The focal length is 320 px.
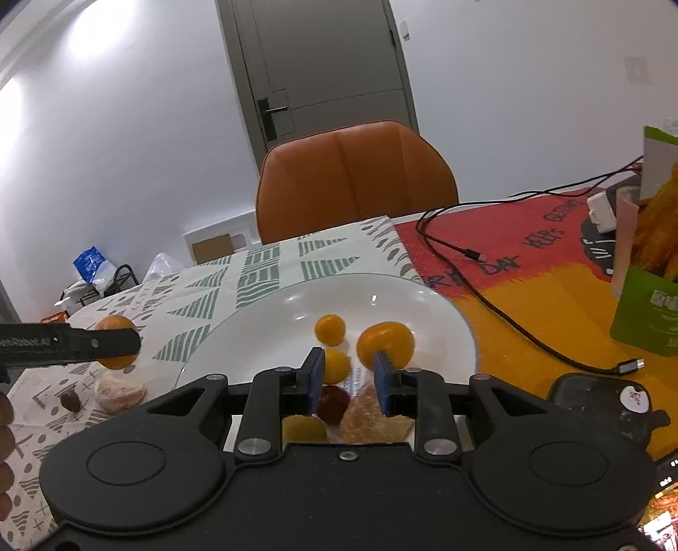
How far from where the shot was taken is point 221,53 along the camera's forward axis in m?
1.19

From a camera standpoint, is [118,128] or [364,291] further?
[118,128]

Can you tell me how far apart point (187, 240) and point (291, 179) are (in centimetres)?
117.0

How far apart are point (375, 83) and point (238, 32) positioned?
2.503ft

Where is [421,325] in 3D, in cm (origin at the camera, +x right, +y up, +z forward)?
(5.0, -3.1, 21.3)

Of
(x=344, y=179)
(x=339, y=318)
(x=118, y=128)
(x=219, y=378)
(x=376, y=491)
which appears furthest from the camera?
(x=118, y=128)

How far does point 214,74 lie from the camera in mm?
1233

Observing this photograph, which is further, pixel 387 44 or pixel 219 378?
pixel 387 44

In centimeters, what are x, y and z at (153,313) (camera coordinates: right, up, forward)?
(-25.4, -4.4, 35.4)

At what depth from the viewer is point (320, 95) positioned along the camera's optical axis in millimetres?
1369

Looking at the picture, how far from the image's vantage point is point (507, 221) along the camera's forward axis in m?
0.40

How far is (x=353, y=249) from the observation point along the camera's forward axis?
15.55 inches

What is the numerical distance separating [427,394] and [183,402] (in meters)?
0.07

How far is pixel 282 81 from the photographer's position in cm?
130.9

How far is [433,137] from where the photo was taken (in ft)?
4.44

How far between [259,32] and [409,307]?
1.64 meters

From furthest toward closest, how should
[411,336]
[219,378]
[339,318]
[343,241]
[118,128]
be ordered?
1. [118,128]
2. [343,241]
3. [339,318]
4. [411,336]
5. [219,378]

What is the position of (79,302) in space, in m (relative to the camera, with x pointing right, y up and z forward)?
(-1.727, -0.142, 1.473)

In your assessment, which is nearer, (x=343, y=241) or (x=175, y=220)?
(x=343, y=241)

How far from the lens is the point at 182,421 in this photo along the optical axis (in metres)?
0.06

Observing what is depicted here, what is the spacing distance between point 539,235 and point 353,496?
0.40 m

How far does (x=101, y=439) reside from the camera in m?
0.05

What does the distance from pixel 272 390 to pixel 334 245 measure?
348 millimetres
